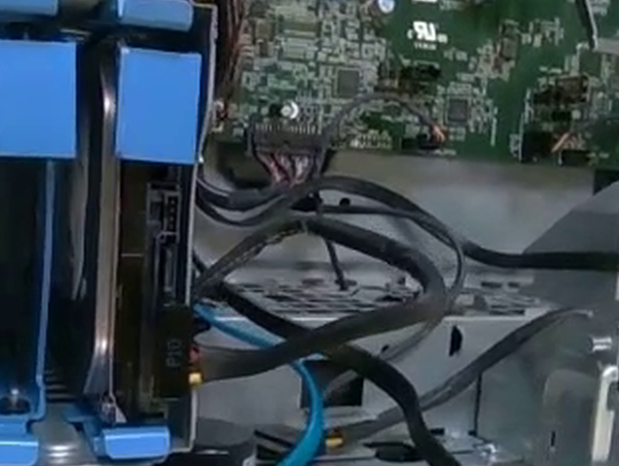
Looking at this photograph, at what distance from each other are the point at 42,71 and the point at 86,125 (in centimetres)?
2.1

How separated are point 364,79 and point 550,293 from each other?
12.0 centimetres

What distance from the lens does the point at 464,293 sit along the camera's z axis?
35.8 cm

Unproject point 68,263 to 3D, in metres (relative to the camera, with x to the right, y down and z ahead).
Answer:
(-0.065, 0.008, 0.208)

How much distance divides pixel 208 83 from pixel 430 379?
5.90 inches

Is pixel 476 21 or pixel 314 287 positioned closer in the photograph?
pixel 314 287

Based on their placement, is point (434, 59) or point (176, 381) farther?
point (434, 59)

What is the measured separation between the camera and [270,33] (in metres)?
0.34

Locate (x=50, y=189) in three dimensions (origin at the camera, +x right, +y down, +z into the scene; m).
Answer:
(-0.071, -0.012, 0.212)

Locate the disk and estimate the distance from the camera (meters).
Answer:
(156, 285), 0.192 meters

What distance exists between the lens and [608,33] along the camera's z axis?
0.42 meters

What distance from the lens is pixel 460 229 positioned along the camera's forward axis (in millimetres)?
402

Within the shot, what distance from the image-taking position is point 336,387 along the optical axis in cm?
27.0

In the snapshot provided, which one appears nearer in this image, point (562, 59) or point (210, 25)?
point (210, 25)

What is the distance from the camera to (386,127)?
14.51 inches

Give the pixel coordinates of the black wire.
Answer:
(370, 245)

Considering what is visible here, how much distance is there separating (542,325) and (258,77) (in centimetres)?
15.2

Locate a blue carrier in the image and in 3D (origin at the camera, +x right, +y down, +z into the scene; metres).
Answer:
(156,105), at (-0.036, -0.030, 0.186)

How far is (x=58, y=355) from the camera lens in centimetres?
22.9

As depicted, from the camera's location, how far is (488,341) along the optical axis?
29.8 centimetres
